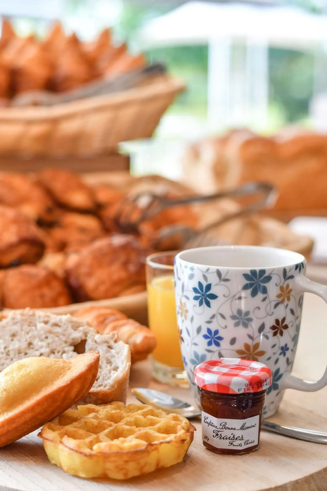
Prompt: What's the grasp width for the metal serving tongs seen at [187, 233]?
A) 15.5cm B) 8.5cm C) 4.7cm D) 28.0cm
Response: C) 4.7cm

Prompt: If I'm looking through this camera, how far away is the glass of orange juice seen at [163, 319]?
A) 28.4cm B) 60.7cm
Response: B) 60.7cm

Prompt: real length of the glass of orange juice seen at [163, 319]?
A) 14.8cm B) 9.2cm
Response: B) 9.2cm

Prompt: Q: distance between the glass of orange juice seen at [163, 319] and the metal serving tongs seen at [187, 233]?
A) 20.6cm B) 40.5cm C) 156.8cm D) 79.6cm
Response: A) 20.6cm

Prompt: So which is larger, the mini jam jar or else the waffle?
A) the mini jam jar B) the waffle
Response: B) the waffle

